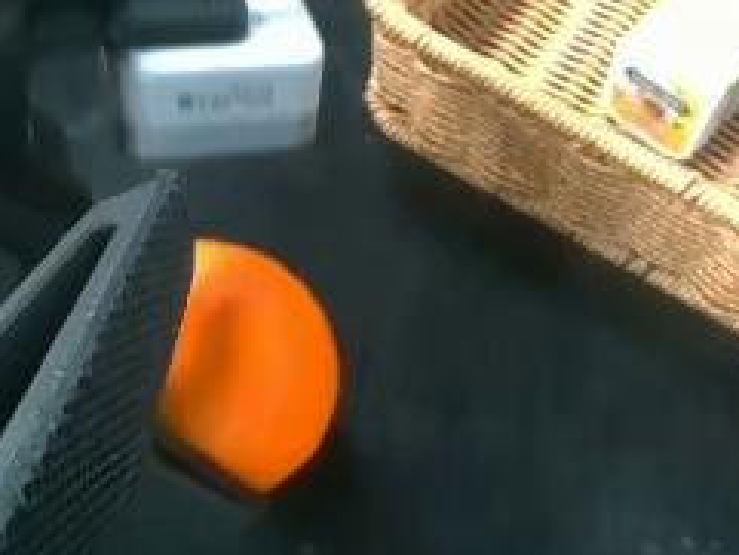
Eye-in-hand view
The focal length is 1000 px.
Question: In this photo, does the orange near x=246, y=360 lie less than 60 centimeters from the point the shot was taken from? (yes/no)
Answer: Yes

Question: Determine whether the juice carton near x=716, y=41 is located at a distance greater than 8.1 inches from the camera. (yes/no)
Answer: Yes

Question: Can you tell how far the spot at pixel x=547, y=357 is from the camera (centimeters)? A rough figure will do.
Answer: Approximately 35 centimeters

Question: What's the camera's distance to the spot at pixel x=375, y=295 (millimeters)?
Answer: Approximately 359 millimeters

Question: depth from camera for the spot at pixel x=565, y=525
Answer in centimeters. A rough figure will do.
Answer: Approximately 32 centimeters

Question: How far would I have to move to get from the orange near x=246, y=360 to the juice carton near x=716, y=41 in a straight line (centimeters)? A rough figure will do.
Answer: Approximately 20 centimeters

